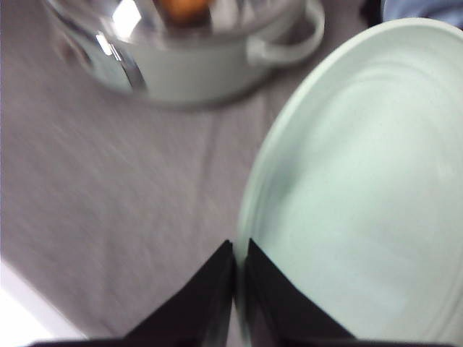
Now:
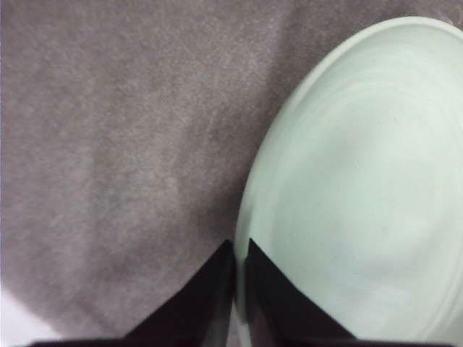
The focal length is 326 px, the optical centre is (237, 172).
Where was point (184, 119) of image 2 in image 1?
[151, 218]
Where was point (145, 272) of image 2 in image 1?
[135, 305]
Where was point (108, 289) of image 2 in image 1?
[116, 316]
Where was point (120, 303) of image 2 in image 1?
[123, 324]
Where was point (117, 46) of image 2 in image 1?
[115, 188]
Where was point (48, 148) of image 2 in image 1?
[84, 243]
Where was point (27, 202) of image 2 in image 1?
[75, 272]
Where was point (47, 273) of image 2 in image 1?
[85, 308]
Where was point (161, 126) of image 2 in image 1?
[139, 223]
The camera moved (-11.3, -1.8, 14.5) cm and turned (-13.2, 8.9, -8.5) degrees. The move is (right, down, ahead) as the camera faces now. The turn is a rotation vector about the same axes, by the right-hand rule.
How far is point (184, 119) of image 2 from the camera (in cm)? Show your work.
Same point in image 1: (151, 218)
Lens distortion: small
Corrected for the turn = (151, 218) rotated by (13.2, -8.9, 8.5) degrees = (94, 125)
Disparity in x = 94 - 184 = -90 px
Pixels from centre = 94 - 237 = -143 px
Depth = (focal length * move right - pixels from centre * move ahead) / disparity = (326 * (-11.3) - (-143) * 14.5) / (-90) = (-3683.8 - (-2073.5)) / (-90) = -1610.3 / (-90) = 17.9 cm
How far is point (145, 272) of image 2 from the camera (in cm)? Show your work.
Same point in image 1: (135, 305)
Lens distortion: small
Corrected for the turn = (135, 305) rotated by (13.2, -8.9, 8.5) degrees = (71, 210)
Disparity in x = 71 - 145 = -74 px
Pixels from centre = 71 - 237 = -166 px
Depth = (focal length * move right - pixels from centre * move ahead) / disparity = (326 * (-11.3) - (-166) * 14.5) / (-74) = (-3683.8 - (-2407)) / (-74) = -1276.8 / (-74) = 17.3 cm
